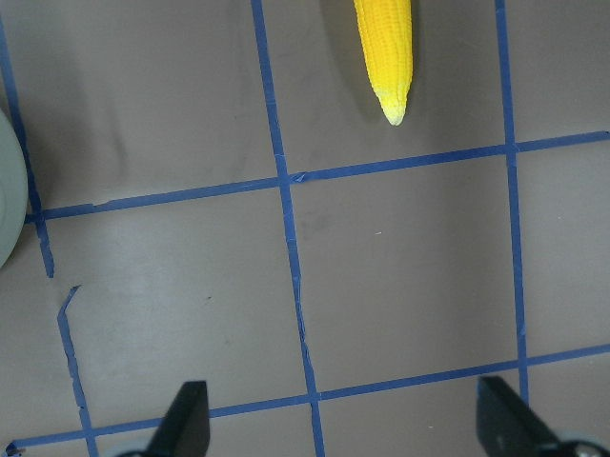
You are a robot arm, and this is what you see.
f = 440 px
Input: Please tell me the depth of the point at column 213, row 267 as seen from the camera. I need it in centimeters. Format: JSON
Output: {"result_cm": 46.0}
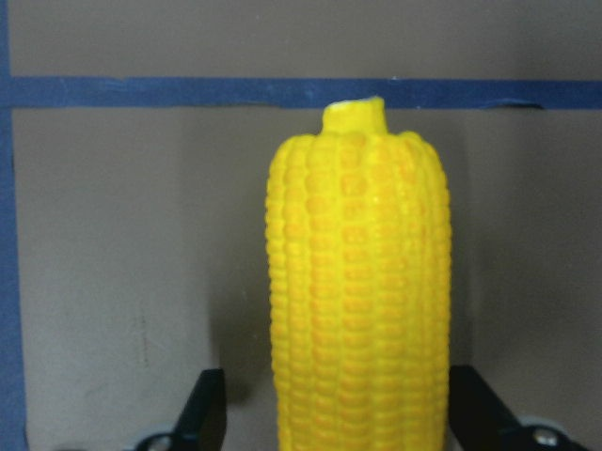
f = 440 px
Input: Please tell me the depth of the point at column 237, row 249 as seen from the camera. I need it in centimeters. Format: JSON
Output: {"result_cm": 14.8}
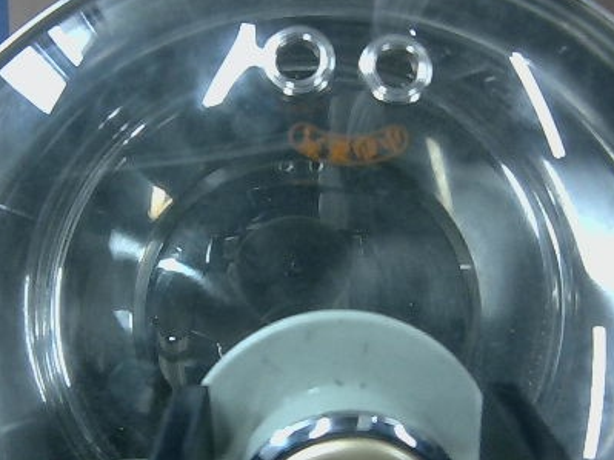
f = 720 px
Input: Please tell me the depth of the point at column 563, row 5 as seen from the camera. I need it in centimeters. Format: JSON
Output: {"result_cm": 17.1}
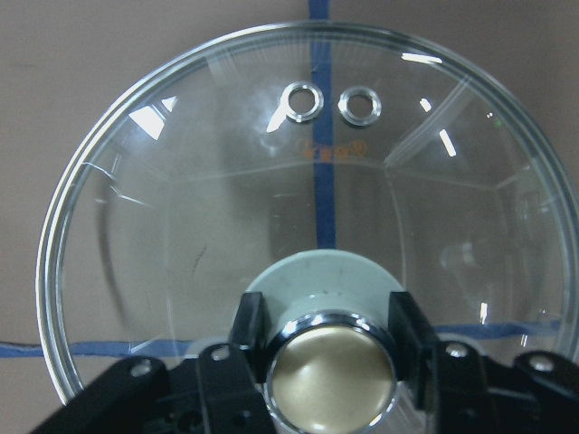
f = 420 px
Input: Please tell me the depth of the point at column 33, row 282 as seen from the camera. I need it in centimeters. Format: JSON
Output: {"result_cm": 23.7}
